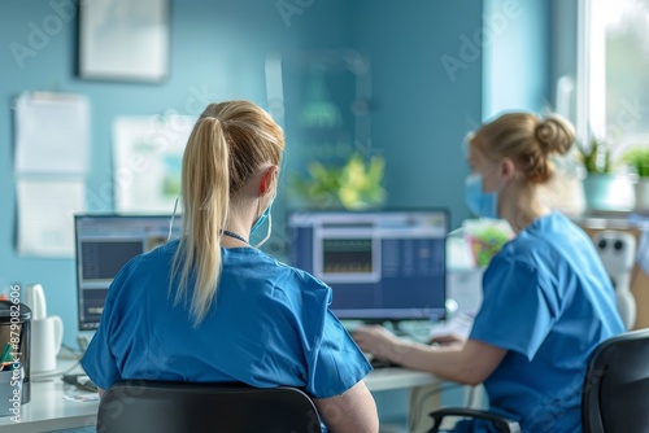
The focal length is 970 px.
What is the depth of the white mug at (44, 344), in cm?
224.8
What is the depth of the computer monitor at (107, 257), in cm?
237.9
